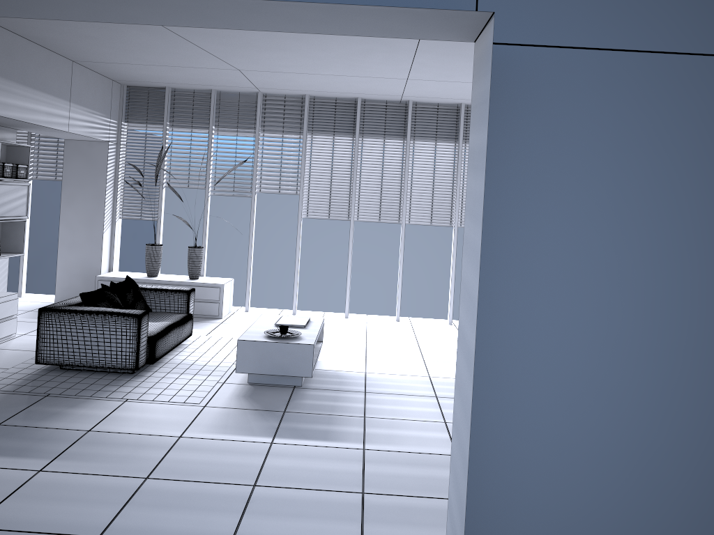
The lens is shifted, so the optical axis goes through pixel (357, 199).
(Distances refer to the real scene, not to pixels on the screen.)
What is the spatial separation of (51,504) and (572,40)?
325 cm

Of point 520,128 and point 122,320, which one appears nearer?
point 520,128

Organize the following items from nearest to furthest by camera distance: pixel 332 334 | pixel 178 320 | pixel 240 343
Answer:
pixel 240 343 < pixel 178 320 < pixel 332 334

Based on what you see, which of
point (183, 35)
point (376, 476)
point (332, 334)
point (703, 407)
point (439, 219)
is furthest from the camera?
point (439, 219)

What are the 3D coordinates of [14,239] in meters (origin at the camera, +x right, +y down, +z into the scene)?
(-3.87, 0.45, 6.96)

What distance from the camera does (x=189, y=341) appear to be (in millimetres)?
6598

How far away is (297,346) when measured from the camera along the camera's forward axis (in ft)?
16.9

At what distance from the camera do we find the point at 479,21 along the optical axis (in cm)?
201

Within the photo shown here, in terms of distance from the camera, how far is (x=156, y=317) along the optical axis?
631 cm

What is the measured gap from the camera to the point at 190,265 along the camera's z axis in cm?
813

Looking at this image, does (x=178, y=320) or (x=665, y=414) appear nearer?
(x=665, y=414)

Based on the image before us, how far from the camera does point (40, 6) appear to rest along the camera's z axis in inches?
84.4

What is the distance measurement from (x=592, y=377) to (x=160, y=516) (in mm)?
2188

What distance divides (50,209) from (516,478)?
15.8 metres

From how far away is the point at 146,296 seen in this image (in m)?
6.61

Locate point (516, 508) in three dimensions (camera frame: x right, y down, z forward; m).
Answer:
(0.59, 1.14, 2.26)

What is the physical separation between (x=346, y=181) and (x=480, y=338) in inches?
252

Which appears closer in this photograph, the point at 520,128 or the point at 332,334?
the point at 520,128

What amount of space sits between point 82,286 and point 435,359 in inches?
192

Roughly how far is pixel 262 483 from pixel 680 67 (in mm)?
2943

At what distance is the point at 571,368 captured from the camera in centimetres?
226

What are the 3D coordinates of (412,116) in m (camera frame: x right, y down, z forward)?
(0.77, -1.15, 8.58)

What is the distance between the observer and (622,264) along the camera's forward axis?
226 cm
